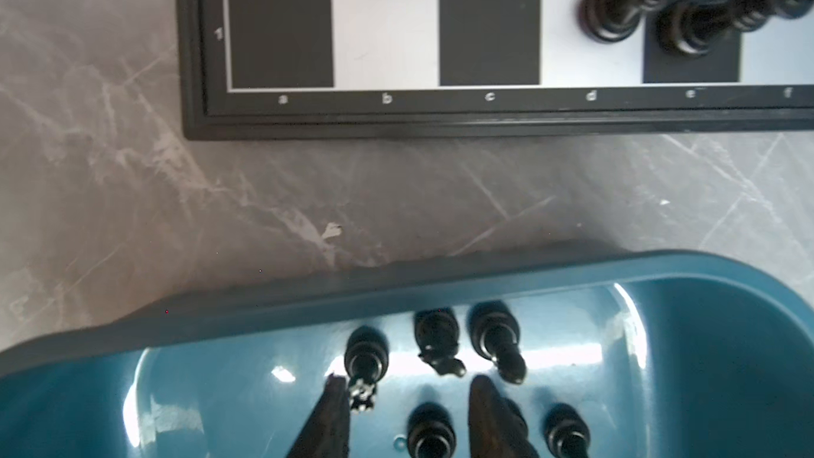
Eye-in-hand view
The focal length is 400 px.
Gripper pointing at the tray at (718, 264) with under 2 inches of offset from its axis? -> No
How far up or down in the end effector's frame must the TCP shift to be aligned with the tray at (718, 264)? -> Up 1.0 inches
